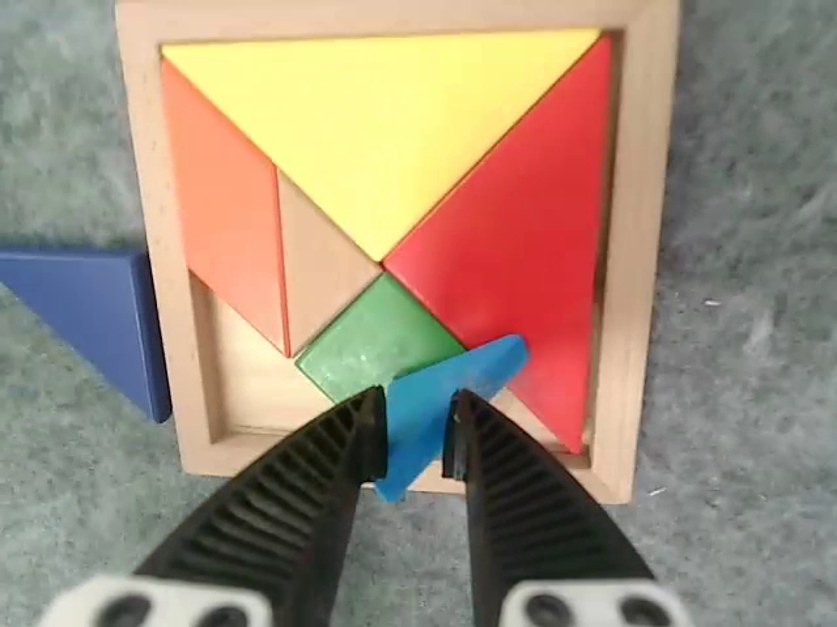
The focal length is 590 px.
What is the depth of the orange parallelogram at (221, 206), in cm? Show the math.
True size ~ 2.8 cm
Opposite edges: (180, 213), (279, 198)
Apparent size = sqrt((279 - 180)**2 + (213 - 198)**2) = 100 px
Distance from the camera = focal length * true size / apparent size = 590 * 2.8 / 100 = 16.5 cm
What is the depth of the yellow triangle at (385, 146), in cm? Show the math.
True size ~ 5.0 cm
Opposite edges: (381, 37), (389, 251)
Apparent size = sqrt((389 - 381)**2 + (251 - 37)**2) = 214 px
Distance from the camera = focal length * true size / apparent size = 590 * 5.0 / 214 = 13.8 cm
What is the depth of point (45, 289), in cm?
16.7
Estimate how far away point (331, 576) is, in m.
0.10
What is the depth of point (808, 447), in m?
0.15
